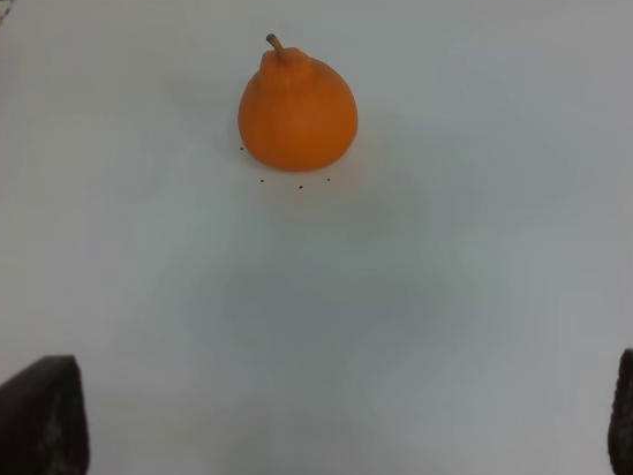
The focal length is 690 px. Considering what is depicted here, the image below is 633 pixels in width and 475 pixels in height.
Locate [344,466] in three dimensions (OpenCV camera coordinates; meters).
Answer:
(0.014, 0.120, 0.367)

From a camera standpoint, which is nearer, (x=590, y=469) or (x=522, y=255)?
(x=590, y=469)

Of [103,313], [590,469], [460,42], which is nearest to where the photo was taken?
[590,469]

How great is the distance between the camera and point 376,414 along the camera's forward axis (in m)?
0.383

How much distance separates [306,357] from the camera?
16.05 inches

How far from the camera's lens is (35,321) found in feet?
1.428

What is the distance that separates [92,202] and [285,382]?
202mm

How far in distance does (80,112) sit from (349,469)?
35.9 cm

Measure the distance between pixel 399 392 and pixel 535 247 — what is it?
13.6cm

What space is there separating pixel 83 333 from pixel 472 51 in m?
0.376

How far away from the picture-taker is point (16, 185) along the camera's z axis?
0.511m

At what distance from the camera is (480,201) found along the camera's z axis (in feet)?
1.556

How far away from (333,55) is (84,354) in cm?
31.8

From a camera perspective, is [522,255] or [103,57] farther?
[103,57]

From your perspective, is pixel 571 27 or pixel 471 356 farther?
pixel 571 27

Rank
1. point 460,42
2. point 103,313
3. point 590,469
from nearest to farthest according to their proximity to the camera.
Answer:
point 590,469
point 103,313
point 460,42

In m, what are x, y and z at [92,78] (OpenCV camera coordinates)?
(-0.187, -0.133, 0.585)

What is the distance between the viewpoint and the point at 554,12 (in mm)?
603

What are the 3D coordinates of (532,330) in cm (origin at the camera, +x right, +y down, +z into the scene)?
(12.6, 5.4, 41.0)

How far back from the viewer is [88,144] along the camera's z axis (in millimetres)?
534

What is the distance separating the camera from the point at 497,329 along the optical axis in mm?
412

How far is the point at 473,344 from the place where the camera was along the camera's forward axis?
406 mm

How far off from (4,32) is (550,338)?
534mm
